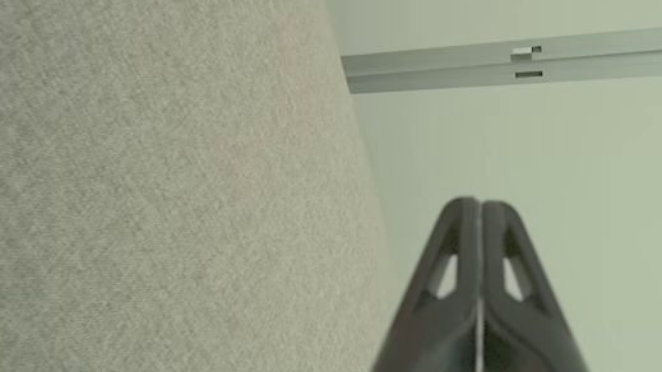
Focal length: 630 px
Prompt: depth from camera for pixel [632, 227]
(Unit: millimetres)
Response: 830 millimetres

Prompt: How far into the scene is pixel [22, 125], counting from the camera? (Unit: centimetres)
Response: 16.9 centimetres

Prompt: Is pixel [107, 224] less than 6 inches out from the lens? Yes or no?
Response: no

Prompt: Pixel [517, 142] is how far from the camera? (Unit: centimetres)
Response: 79.0 centimetres

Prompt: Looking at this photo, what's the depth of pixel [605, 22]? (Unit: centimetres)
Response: 65.0 centimetres

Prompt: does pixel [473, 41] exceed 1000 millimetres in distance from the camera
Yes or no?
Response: no

